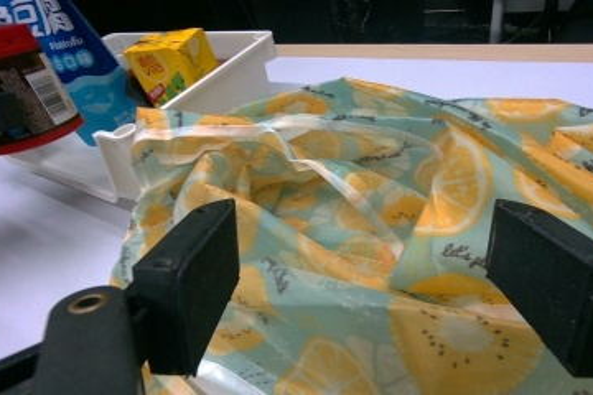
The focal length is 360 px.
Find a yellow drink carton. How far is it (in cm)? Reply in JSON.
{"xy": [167, 56], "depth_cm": 30.1}
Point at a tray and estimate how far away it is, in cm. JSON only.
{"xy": [229, 66], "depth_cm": 32.2}
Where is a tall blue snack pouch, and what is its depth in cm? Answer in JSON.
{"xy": [63, 50], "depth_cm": 34.6}
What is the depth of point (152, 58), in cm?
30.8
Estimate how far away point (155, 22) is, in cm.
141.2
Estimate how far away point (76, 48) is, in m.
0.345
